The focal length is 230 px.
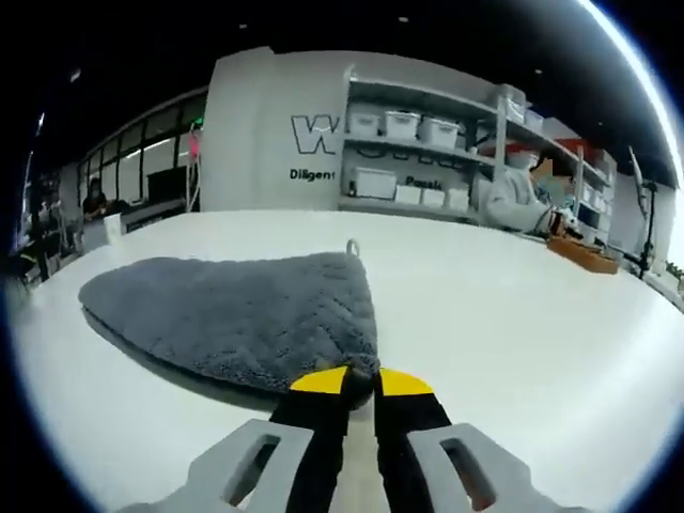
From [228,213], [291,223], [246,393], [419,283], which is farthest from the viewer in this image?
[228,213]

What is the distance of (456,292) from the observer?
287 mm

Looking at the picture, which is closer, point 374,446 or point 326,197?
point 374,446

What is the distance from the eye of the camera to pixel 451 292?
0.286m

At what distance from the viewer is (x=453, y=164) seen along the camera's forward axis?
2270 mm

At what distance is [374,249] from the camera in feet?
1.432

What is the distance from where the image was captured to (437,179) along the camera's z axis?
7.700ft

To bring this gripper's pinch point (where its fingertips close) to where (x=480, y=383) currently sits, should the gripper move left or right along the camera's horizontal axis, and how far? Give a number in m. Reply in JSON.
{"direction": "right", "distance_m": 0.088}

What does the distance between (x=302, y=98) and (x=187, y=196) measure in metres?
1.712

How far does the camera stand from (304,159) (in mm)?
2254

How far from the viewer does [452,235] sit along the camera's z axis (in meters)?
0.630

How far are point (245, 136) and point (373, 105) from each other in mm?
1451

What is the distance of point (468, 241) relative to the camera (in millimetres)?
591

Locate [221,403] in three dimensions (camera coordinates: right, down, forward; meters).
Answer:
(-0.086, 0.090, 0.109)

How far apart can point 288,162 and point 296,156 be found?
0.118m

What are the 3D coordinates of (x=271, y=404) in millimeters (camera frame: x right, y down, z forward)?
(-51, 88, 118)

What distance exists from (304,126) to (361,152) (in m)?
0.712

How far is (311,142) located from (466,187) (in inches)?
73.09

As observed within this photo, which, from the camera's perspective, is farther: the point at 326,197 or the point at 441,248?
the point at 326,197

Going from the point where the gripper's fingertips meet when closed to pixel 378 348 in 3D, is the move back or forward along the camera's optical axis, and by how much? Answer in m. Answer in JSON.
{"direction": "forward", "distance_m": 0.053}

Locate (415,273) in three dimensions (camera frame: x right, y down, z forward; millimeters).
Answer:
(96, 11, 343)

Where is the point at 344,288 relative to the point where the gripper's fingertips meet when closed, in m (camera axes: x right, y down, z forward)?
(-0.018, -0.037, 0.059)

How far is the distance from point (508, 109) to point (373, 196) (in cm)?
180.6

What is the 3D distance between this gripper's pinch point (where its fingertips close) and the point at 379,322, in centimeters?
8.9

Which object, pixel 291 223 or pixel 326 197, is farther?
pixel 326 197

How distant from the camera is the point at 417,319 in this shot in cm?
22.5

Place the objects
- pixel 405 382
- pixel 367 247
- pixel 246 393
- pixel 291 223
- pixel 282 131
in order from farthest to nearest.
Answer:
pixel 282 131, pixel 291 223, pixel 367 247, pixel 246 393, pixel 405 382
